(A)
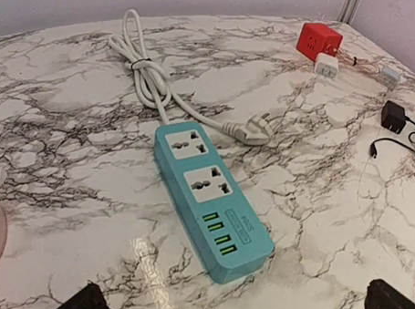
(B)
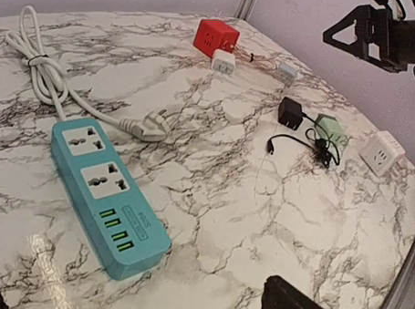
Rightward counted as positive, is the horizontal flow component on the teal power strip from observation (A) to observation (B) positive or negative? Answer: negative
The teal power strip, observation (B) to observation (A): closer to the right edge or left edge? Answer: right edge
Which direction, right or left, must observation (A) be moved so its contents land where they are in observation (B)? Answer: left
